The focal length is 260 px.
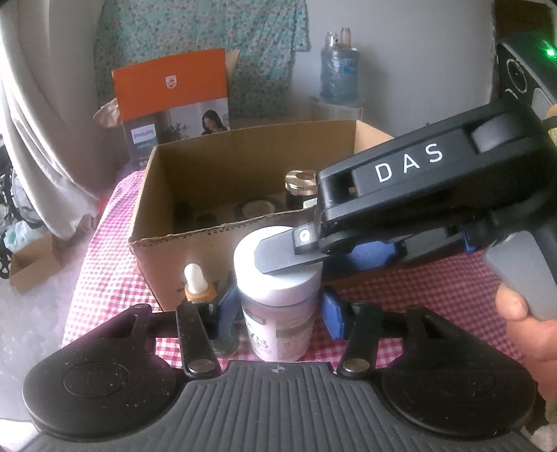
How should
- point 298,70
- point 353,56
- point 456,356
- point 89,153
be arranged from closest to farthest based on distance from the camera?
point 456,356
point 89,153
point 353,56
point 298,70

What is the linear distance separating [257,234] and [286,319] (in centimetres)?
5.2

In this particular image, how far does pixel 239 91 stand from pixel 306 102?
44.8 cm

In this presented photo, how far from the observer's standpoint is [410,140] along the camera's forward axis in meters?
0.063

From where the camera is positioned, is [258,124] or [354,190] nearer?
[354,190]

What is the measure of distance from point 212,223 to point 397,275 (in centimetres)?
22.6

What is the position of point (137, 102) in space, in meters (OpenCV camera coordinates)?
(-0.499, -0.447, 0.739)

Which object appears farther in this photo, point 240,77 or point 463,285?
point 240,77

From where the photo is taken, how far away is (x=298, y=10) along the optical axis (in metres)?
1.180

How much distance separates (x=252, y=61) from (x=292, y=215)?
1546 millimetres

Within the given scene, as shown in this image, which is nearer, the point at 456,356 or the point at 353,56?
the point at 456,356

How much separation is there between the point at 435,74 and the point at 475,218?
2.343 metres

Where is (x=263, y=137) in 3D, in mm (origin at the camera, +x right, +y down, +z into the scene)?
(-22, -123, 337)

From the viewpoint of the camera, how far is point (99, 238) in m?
0.315

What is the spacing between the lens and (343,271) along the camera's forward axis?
0.150 meters

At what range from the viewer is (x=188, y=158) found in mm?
317

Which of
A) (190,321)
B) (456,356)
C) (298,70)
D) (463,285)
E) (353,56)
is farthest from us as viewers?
(298,70)

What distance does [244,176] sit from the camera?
0.357 m

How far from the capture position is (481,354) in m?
0.054

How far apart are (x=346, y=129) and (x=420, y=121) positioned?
198.8 centimetres

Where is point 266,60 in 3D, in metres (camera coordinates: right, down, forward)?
(-0.081, -1.024, 1.344)

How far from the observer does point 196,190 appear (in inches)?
13.57

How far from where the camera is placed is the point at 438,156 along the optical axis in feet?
0.191
